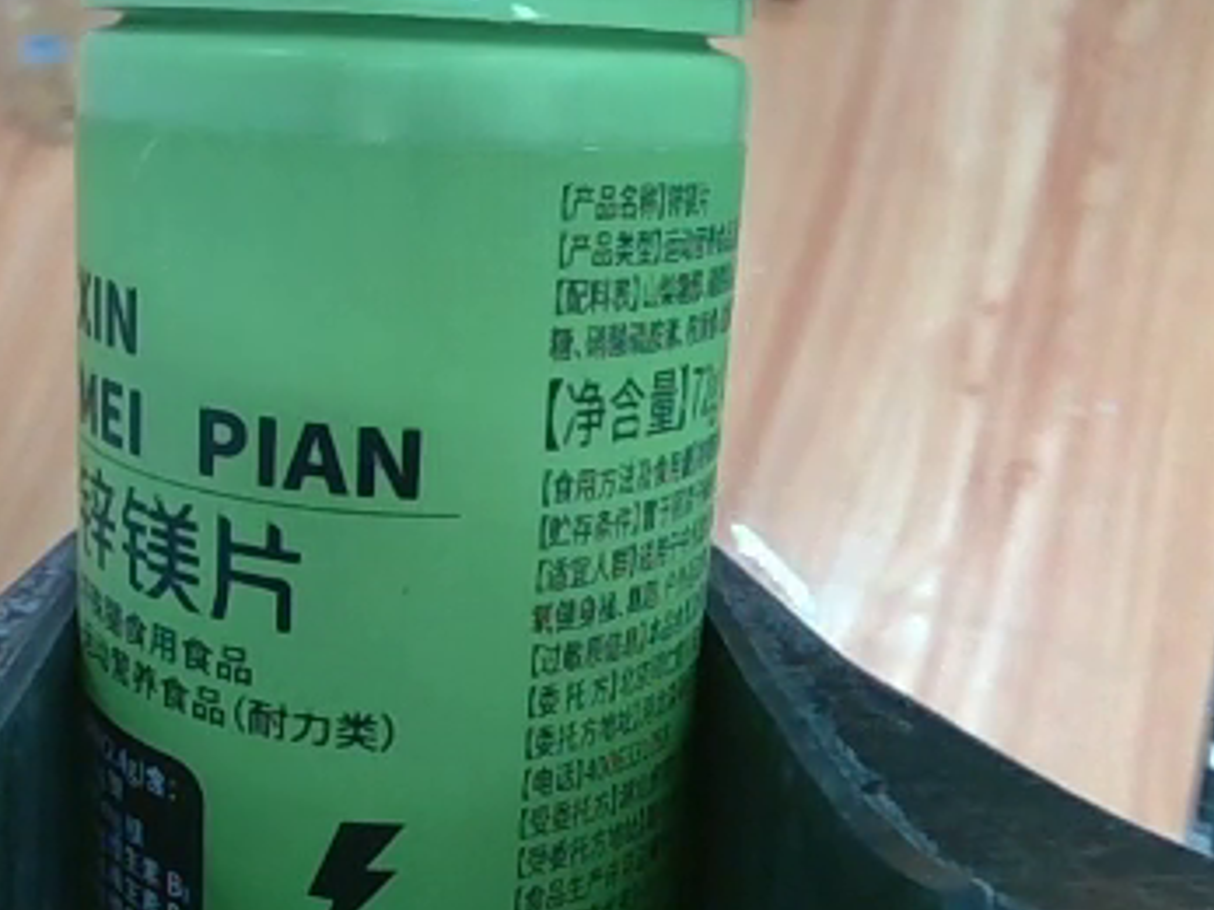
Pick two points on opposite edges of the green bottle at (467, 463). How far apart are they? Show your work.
Real size ≈ 4.5 cm
Endpoints: (78, 440), (714, 479)
Apparent size = √((714 − 78)² + (479 − 440)²) = 637 px
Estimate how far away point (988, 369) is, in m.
0.41
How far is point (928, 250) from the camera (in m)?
0.42
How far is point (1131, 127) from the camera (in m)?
0.43
